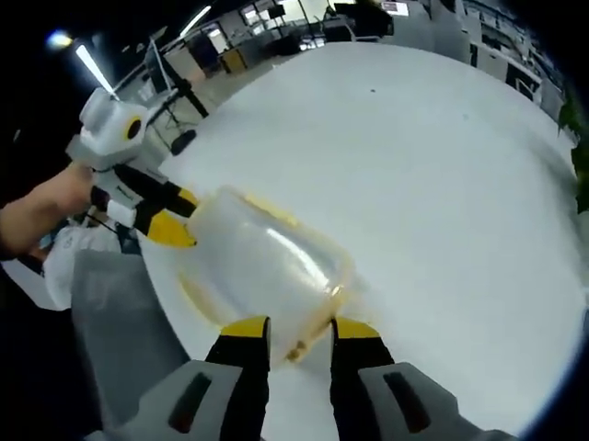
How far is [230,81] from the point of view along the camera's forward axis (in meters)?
3.31

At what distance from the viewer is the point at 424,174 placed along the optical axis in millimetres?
217

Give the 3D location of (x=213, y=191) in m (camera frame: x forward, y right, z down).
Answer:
(0.325, -0.151, -0.063)

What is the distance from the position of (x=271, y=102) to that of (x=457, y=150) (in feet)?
1.43

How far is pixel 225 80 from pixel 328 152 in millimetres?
5104

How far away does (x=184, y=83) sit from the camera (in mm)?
548

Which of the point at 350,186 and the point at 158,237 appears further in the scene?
the point at 350,186

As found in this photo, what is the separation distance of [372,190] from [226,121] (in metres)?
0.44

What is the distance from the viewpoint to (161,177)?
0.631ft

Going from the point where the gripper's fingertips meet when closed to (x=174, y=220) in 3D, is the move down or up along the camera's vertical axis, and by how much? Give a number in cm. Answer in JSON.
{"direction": "up", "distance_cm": 6.0}

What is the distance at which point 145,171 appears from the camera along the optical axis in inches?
6.88

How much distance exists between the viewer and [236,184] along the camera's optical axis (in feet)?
1.02

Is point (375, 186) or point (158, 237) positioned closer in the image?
point (158, 237)

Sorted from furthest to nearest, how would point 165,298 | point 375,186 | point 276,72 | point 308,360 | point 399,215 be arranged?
1. point 276,72
2. point 165,298
3. point 375,186
4. point 399,215
5. point 308,360

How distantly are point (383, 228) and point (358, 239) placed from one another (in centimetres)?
3.2

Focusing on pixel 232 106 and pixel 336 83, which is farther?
pixel 232 106

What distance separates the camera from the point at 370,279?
0.618ft

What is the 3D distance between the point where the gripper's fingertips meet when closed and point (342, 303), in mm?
73

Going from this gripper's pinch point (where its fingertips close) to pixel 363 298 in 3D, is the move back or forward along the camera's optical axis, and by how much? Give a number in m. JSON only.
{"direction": "forward", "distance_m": 0.055}

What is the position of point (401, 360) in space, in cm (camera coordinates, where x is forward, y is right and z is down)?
(14.0, 10.4, 13.5)

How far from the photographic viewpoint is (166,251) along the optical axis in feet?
0.99

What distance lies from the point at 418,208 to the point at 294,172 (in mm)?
181

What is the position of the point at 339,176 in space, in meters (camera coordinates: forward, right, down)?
(0.255, 0.056, -0.067)

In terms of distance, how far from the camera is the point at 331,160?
0.893 ft

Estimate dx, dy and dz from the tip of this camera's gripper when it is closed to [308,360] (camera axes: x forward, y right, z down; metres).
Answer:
(0.042, 0.000, 0.086)

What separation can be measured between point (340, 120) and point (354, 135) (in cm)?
5.3

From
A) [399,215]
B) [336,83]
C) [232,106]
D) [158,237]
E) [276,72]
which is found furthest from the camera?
[276,72]
